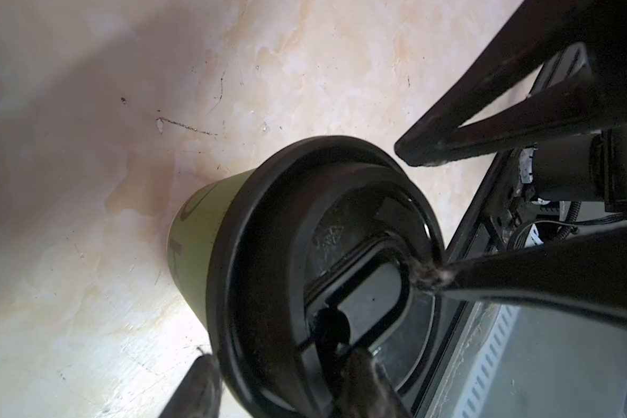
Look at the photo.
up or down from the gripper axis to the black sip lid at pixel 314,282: Up.
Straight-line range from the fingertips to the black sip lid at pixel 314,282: 2.6 cm.
